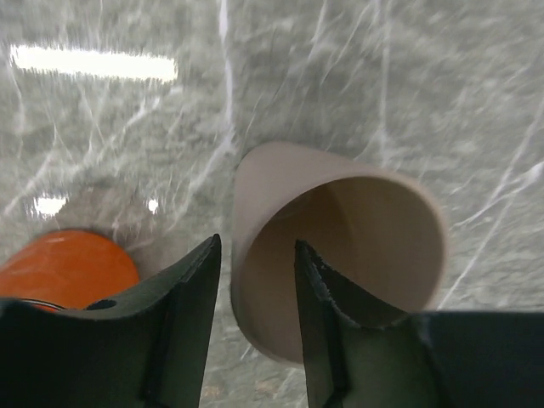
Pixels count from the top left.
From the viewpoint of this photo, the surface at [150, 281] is 94 millimetres away.
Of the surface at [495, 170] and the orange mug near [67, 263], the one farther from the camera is the surface at [495, 170].
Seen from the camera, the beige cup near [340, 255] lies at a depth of 190 millimetres.
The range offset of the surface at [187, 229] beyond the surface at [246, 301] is 108 millimetres.
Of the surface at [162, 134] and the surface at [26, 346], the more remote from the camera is the surface at [162, 134].
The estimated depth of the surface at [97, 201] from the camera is 222 millimetres.
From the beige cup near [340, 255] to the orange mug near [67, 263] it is 149 millimetres.
